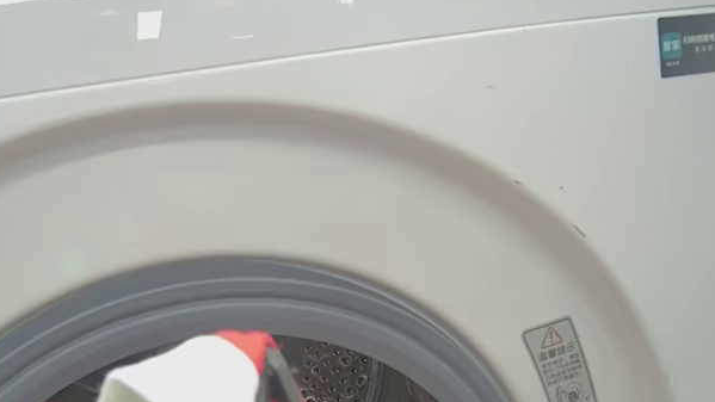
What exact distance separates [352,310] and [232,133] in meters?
0.086

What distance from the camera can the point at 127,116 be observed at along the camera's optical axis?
184 millimetres

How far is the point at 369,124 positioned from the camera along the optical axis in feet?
0.723

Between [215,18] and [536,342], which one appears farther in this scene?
[536,342]

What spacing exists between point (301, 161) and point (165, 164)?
0.050m

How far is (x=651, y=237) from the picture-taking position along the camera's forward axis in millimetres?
270

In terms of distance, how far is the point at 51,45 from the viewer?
172mm

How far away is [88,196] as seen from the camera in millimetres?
188

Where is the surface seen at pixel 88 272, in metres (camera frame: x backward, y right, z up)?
(-0.191, -0.094, -0.025)

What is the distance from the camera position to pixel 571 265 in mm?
271

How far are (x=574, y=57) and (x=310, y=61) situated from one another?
10.5cm

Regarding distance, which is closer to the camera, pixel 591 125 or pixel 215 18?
pixel 215 18

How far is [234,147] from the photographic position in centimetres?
20.4

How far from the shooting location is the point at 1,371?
0.597 ft

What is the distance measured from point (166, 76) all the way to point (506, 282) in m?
0.164

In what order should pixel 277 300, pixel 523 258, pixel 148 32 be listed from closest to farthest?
pixel 148 32, pixel 277 300, pixel 523 258

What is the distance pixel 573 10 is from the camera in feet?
0.805

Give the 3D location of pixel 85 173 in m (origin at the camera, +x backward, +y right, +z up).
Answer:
(-0.185, -0.091, 0.010)

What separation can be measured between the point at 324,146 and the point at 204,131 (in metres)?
0.044

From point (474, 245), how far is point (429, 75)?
73mm

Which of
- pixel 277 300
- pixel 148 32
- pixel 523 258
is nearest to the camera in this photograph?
pixel 148 32

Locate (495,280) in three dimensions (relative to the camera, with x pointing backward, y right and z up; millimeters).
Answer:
(-262, 57, -35)

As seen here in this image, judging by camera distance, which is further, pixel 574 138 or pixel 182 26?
pixel 574 138
